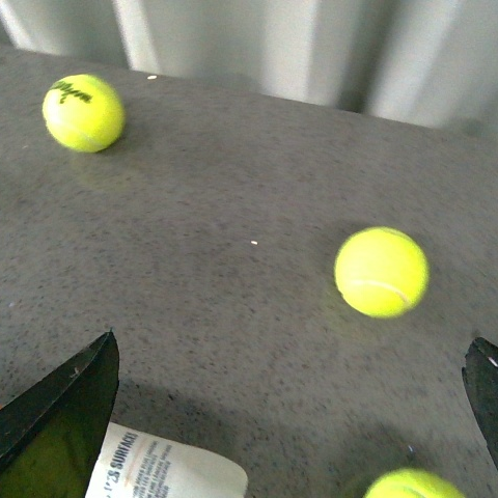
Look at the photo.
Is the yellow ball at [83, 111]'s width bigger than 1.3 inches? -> Yep
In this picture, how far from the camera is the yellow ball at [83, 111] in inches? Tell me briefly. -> Close to 14.2 inches.
